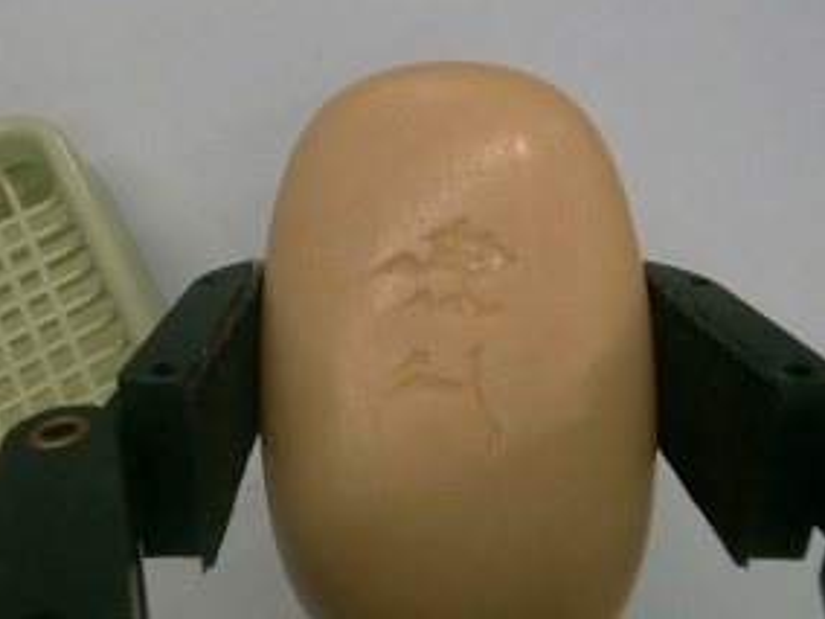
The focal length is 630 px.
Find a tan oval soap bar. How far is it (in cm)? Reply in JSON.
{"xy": [460, 364], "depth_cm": 7.7}
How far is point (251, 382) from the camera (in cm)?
8.6
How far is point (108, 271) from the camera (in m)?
0.174
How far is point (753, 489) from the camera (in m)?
0.070
